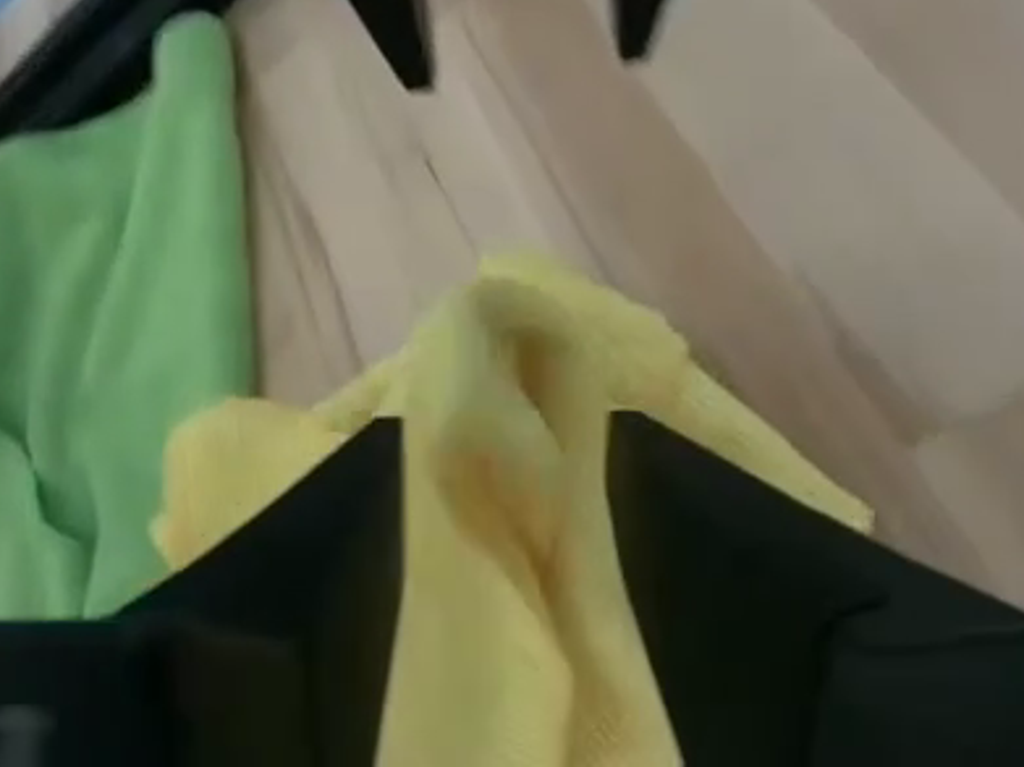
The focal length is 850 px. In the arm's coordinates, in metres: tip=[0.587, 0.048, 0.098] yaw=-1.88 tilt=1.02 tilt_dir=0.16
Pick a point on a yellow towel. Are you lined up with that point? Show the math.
Yellow towel: pixel (532, 357)
Where the gripper would land, going straight down: (741, 575)
Offset right in the picture: about -0.013 m
Offset up in the picture: about 0.030 m
Picture right, in the arm's axes = (cos(yaw), sin(yaw)) = (cos(-1.88), sin(-1.88)) = (-0.304, -0.953)
Picture up, in the arm's axes = (-sin(yaw), cos(yaw)) = (0.953, -0.304)
Move = offset right * picture right + offset up * picture up = -0.013 * (-0.304, -0.953) + 0.030 * (0.953, -0.304) = (0.033, 0.003) m
Goal = tip + move = (0.587, 0.048) + (0.033, 0.003) = (0.620, 0.051) m
Distance to move = sqrt(0.033^2 + 0.003^2) = 0.033 m
Lined up (within 0.02 m)? 0.033 >= 0.02, so no
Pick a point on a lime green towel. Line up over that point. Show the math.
Lime green towel: pixel (90, 299)
Where the gripper would land, going straight down: (741, 575)
Offset right in the picture: about -0.229 m
Offset up in the picture: about 0.132 m
Picture right, in the arm's axes = (cos(yaw), sin(yaw)) = (cos(-1.88), sin(-1.88)) = (-0.304, -0.953)
Picture up, in the arm's axes = (-sin(yaw), cos(yaw)) = (0.953, -0.304)
Move = offset right * picture right + offset up * picture up = -0.229 * (-0.304, -0.953) + 0.132 * (0.953, -0.304) = (0.195, 0.178) m
Goal = tip + move = (0.587, 0.048) + (0.195, 0.178) = (0.782, 0.226) m
Distance to move = sqrt(0.195^2 + 0.178^2) = 0.264 m
Lined up before moving (within 0.02 m)? 0.264 >= 0.02, so no
